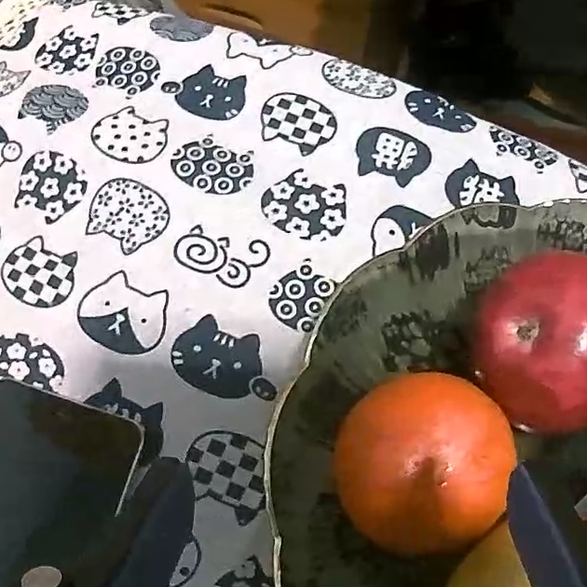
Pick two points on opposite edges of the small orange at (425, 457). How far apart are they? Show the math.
True span ≈ 6.3 cm
Endpoints: (425, 373), (425, 553)
Apparent span = 553 - 373 = 180 px
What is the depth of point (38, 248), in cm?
25.0
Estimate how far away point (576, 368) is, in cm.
19.1
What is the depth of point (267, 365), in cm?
24.8
